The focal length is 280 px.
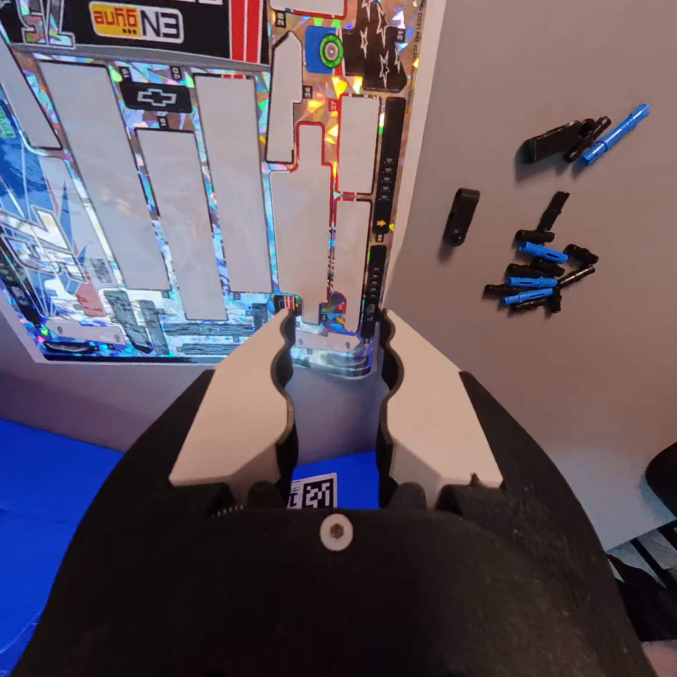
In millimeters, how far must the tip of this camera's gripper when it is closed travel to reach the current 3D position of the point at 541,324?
118

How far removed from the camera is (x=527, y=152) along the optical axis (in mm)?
117

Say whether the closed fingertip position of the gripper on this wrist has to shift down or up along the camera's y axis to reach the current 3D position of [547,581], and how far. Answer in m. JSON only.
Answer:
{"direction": "down", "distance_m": 0.055}

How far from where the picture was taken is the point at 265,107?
4.23 inches

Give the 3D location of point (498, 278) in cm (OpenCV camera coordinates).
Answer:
(8.3, -3.1, 14.8)

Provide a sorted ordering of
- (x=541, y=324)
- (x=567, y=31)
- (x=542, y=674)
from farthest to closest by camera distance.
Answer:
(x=541, y=324)
(x=567, y=31)
(x=542, y=674)

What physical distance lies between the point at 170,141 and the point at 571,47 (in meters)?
0.15

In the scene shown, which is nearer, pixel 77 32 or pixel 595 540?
pixel 595 540

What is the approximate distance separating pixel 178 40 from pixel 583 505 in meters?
0.42

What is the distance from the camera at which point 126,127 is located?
0.357 ft

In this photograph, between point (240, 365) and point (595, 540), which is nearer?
point (595, 540)

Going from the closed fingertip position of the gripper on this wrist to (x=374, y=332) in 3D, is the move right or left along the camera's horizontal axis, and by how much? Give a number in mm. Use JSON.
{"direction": "right", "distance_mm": 21}

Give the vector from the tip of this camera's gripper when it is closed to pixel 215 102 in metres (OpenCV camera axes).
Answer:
(-0.046, -0.074, -0.046)

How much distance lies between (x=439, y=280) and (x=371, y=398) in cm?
8.8

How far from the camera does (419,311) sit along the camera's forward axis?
0.16 m

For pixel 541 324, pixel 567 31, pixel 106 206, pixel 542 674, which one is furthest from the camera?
pixel 541 324

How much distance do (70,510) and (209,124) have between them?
0.22m

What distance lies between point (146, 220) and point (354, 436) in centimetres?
17.8

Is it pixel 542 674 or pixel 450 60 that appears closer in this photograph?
pixel 542 674

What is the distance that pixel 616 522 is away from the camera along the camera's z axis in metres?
0.29

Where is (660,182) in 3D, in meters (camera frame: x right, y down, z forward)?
(0.143, -0.069, 0.126)

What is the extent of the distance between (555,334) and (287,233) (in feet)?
0.53

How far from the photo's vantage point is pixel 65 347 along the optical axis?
0.16 m

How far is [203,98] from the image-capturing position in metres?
0.10

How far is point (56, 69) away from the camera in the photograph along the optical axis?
100mm

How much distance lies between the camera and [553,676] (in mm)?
37

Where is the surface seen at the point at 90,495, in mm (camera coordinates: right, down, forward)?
(-152, 96, 174)
